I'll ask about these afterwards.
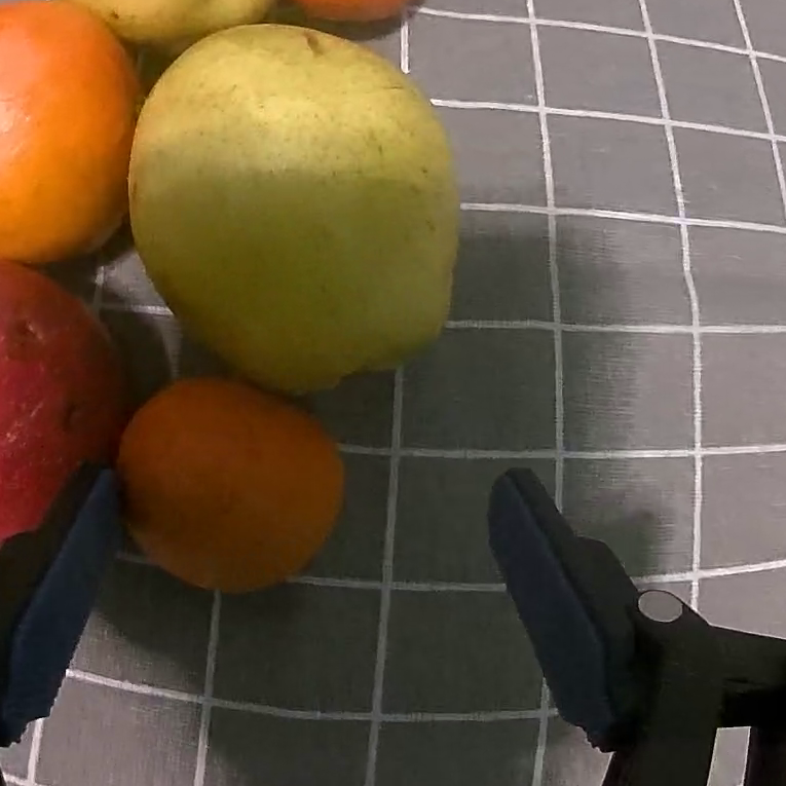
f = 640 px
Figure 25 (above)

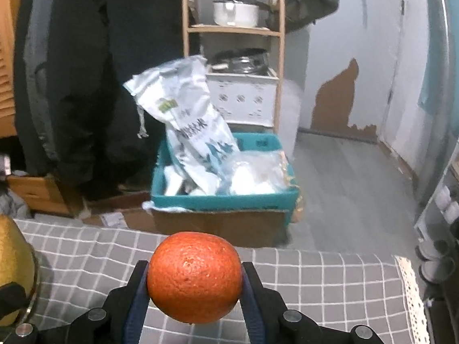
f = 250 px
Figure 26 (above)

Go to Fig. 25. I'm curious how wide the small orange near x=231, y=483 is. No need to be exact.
Somewhere near 0.04m.
